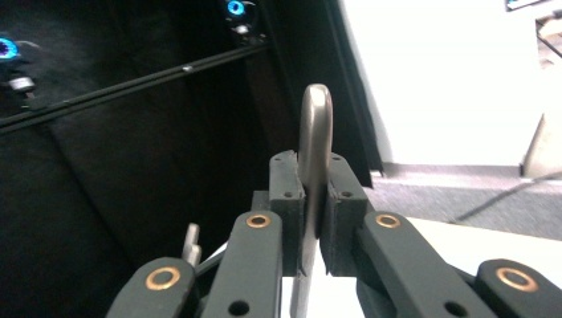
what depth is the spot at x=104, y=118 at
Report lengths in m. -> 1.06
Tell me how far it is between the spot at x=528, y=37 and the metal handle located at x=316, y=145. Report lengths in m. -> 1.89
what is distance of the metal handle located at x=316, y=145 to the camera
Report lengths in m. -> 0.08
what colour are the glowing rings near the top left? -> the glowing rings are blue.
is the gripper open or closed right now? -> it's closed around a slim metal object.
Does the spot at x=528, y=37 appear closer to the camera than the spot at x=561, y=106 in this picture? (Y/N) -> Y
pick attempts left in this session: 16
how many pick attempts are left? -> 16 pick attempts
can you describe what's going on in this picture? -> a dark gripper is in front of the camera with a smooth, rounded metal piece upright between its fingers. behind it there's a black backdrop with a rail and a couple of lit devices on the left, and a white surface, grey floor and a cable on the right.
